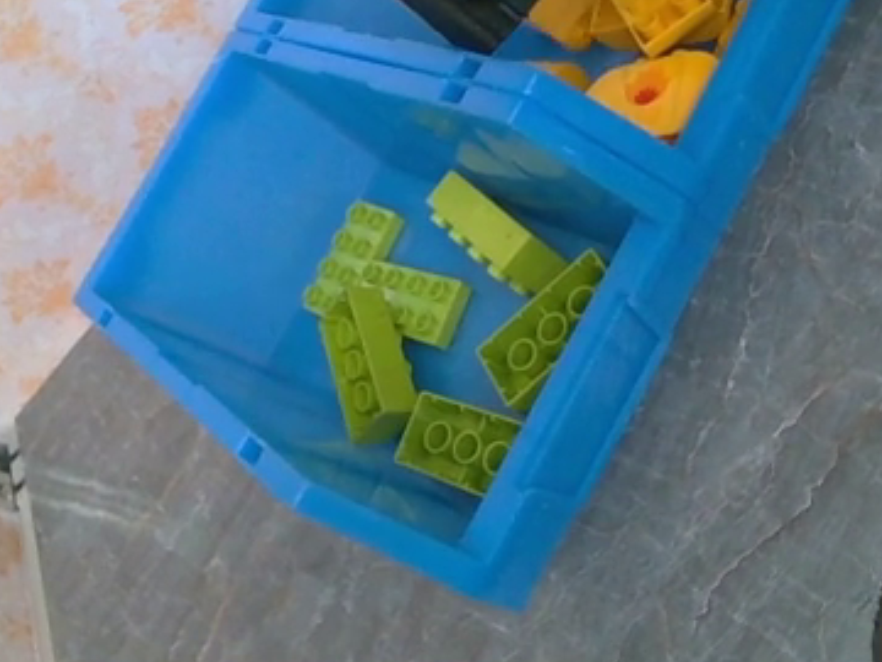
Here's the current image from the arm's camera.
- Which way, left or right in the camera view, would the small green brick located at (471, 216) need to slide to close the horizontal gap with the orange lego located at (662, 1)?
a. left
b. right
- b
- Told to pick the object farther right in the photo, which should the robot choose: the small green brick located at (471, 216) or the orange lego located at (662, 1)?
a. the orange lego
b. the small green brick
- a
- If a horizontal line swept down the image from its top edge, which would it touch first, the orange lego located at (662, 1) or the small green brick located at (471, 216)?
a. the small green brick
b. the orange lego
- b
